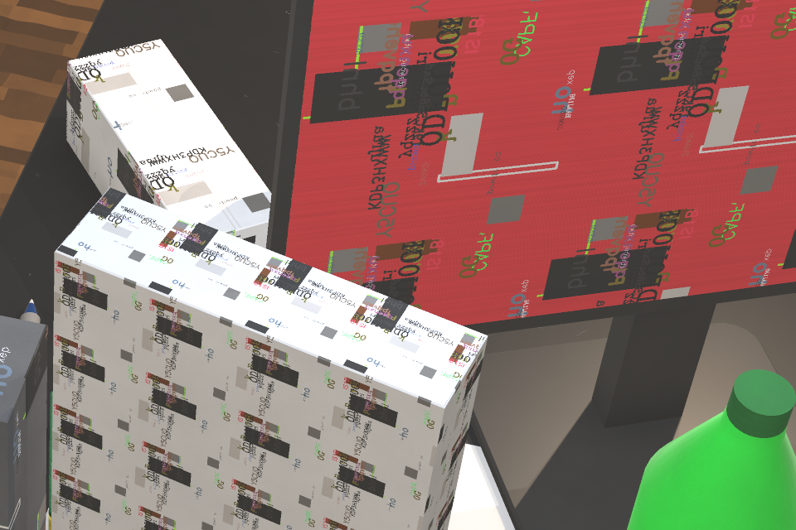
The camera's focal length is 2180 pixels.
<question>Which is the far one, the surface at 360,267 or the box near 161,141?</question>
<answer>the box near 161,141</answer>
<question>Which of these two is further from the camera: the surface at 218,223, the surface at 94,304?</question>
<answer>the surface at 218,223</answer>
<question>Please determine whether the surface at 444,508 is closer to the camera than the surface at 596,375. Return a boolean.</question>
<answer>true</answer>
